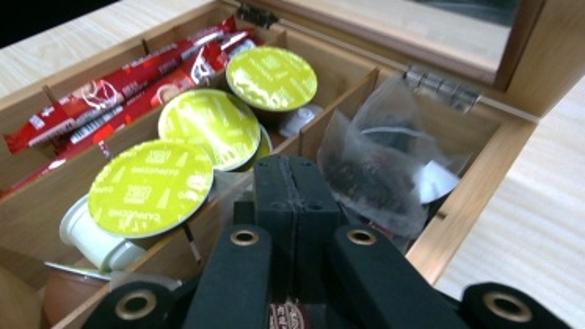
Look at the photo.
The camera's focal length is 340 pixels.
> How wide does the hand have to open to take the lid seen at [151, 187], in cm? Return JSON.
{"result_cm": 5.1}
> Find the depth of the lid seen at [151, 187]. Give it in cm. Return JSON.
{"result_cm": 13.8}
